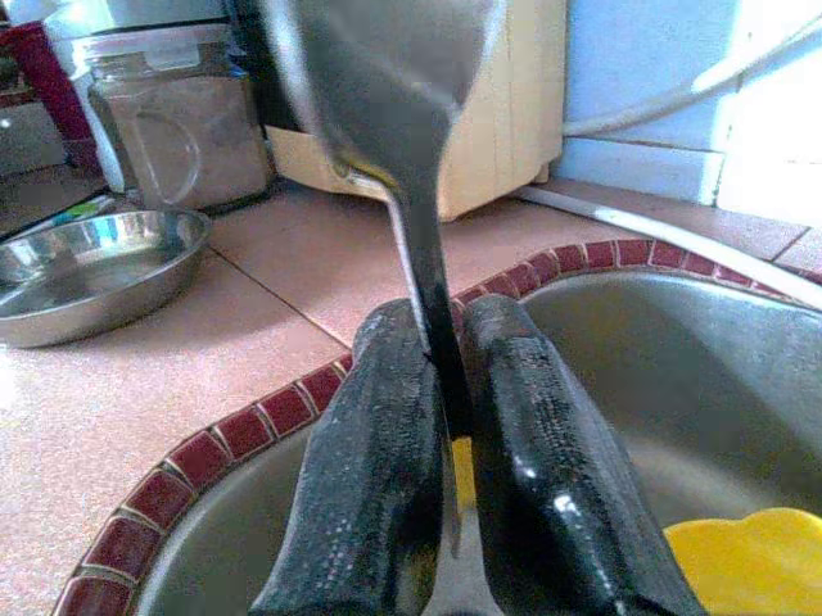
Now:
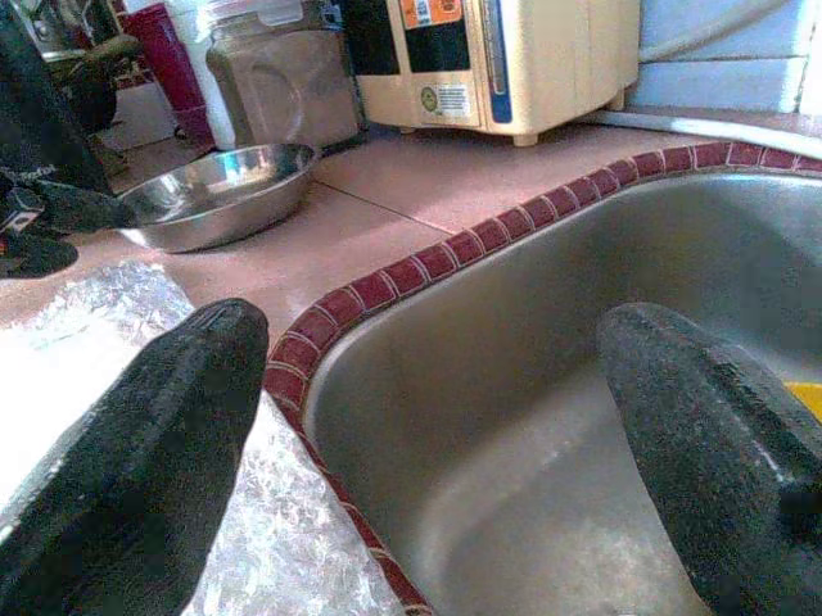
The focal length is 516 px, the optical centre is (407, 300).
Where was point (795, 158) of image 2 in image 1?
[716, 266]
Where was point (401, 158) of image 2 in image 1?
[309, 224]
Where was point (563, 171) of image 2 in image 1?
[483, 259]
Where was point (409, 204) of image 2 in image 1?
[309, 296]
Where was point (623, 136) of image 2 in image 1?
[546, 219]
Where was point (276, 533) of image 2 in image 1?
out of view
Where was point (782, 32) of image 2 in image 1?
[701, 126]
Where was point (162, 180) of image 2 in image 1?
[14, 248]
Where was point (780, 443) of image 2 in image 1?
on the gripper
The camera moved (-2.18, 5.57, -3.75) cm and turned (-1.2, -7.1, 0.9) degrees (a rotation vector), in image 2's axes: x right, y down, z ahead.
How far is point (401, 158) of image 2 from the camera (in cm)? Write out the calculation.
Match in image 1: (309, 224)
Lens distortion: small
Corrected for the turn = (309, 224) rotated by (1.2, 7.1, -0.9) degrees = (373, 215)
Shift in y = 215 - 158 = 57 px
Pixels from centre = 215 - 300 = -85 px
Depth = (focal length * move down - pixels from centre * move ahead) / shift = (516 * 5.57 - (-85) * (-3.75)) / 57 = (2874.12 - 318.75) / 57 = 2555.37 / 57 = 44.8 cm
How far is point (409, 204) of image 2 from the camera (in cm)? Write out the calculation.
Match in image 1: (309, 296)
Lens distortion: small
Corrected for the turn = (309, 296) rotated by (1.2, 7.1, -0.9) degrees = (374, 286)
Shift in y = 286 - 204 = 82 px
Pixels from centre = 286 - 300 = -14 px
Depth = (focal length * move down - pixels from centre * move ahead) / shift = (516 * 5.57 - (-14) * (-3.75)) / 82 = (2874.12 - 52.5) / 82 = 2821.62 / 82 = 34.4 cm
